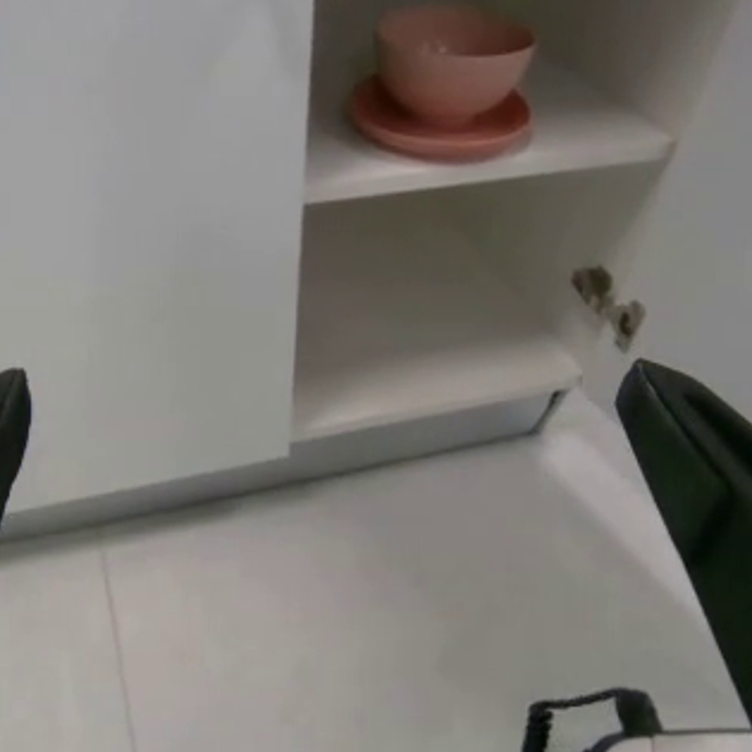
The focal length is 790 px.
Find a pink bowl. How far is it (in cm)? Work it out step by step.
Pixel: (476, 68)
Opposite edges: (380, 66), (526, 66)
Span in the image = 526 - 380 = 146 px
Real span ≈ 12.6 cm
Distance = focal length · real span / span in the image = 790 · 12.6 / 146 = 68.2 cm
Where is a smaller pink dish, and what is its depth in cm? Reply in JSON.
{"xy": [390, 127], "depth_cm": 69.4}
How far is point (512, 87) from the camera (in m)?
0.703
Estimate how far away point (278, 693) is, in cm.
76.6
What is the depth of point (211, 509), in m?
0.911
